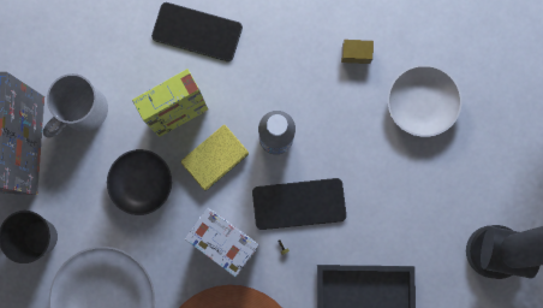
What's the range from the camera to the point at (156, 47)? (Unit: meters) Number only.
1.35
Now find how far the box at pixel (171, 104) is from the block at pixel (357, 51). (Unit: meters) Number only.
0.34
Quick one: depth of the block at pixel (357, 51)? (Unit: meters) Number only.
1.32
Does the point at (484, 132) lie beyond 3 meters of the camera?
nope
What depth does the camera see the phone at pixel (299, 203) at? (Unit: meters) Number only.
1.32
